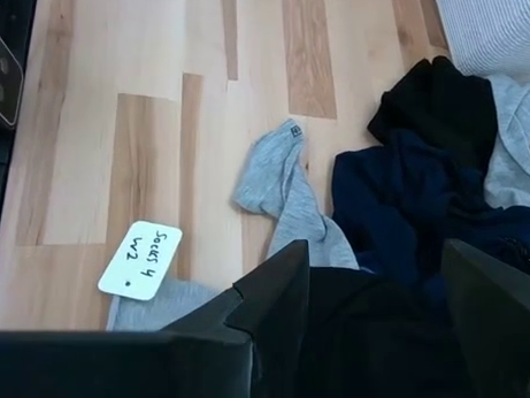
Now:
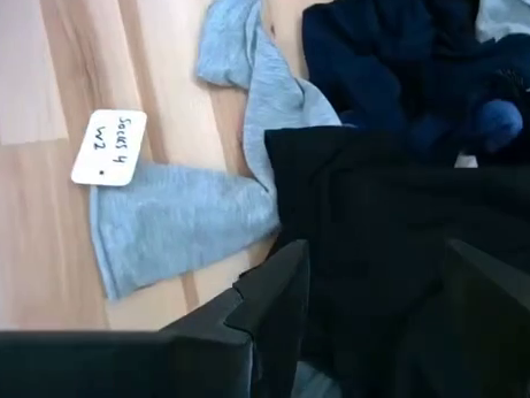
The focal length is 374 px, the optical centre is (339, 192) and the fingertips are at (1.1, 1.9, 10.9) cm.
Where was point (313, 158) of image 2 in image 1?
[331, 296]
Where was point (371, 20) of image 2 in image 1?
[396, 174]
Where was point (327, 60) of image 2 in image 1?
[352, 203]
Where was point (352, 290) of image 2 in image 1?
out of view
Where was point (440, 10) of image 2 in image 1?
[458, 177]
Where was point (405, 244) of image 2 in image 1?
out of view
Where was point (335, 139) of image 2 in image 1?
[351, 278]
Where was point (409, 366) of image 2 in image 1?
out of view
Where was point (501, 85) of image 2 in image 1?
[507, 252]
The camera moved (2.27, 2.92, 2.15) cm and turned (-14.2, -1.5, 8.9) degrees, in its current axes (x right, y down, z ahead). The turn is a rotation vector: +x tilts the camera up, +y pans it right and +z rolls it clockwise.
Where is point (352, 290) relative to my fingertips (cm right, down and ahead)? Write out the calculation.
In image 1: out of view, so can't triangulate
Depth ≈ 21.3 cm
Right of the camera = (x - centre x) × depth / focal length = (352 - 339) × 21.3 / 374 = 0.7 cm
Down from the camera = (y - centre y) × depth / focal length = (290 - 192) × 21.3 / 374 = 5.6 cm
From the fingertips = (right, down, depth) - fingertips = (0.7, 5.6, 21.3) - (1.1, 1.9, 10.9) = (-0.4, 3.7, 10.4) cm
Would closing now pinch that exact spot? no
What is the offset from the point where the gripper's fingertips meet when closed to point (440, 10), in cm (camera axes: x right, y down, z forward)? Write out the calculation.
In image 1: (458, 177)
Lens distortion: small
Corrected for the turn = (458, 177) rotated by (14.2, 1.5, -8.9) degrees = (464, 60)
Parallax in y = 60 - 10 = 50 px
Pixels from centre = 60 - 192 = -132 px
Depth = (focal length × move down - pixels from centre × move ahead) / parallax = (374 × 2.92 - (-132) × 2.15) / 50 = (1092.08 - (-283.8)) / 50 = 1375.88 / 50 = 27.5 cm
Right of the camera = (x - centre x) × depth / focal length = (440 - 339) × 27.5 / 374 = 7.4 cm
Down from the camera = (y - centre y) × depth / focal length = (10 - 192) × 27.5 / 374 = -13.4 cm
From the fingertips = (right, down, depth) - fingertips = (7.4, -13.4, 27.5) - (1.1, 1.9, 10.9) = (6.3, -15.3, 16.6) cm
Would closing now pinch that exact spot? no
